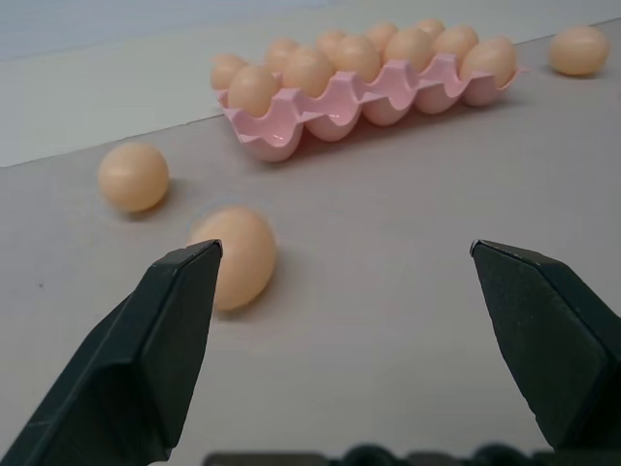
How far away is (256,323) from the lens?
16.7cm

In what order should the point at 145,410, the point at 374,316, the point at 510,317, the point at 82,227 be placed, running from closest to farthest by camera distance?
the point at 145,410, the point at 510,317, the point at 374,316, the point at 82,227

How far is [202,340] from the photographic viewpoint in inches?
3.43

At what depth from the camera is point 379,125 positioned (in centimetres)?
30.3

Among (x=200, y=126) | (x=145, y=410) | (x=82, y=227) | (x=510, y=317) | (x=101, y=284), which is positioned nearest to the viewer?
(x=145, y=410)

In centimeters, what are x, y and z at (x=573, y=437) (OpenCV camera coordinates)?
(4.6, 3.6, 6.6)

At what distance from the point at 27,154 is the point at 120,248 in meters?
0.182

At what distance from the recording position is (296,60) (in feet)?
0.961

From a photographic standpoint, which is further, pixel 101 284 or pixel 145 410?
pixel 101 284

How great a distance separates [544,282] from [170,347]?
0.071m

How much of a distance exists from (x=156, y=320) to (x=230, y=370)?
9.4 cm

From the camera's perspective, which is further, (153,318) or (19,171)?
(19,171)

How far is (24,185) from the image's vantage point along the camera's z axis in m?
0.280

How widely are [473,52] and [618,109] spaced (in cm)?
11.9

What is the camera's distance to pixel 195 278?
0.272ft

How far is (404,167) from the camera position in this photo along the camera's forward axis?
0.834 feet

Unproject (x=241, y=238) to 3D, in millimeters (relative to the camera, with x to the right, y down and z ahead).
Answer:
(-30, 2, 165)

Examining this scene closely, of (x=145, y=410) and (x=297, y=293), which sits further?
(x=297, y=293)

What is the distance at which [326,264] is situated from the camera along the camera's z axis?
192 millimetres

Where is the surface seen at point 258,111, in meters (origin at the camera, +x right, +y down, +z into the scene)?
(-0.038, -0.091, 0.282)

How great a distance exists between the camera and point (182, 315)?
0.074m

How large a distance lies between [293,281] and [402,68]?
7.88 inches
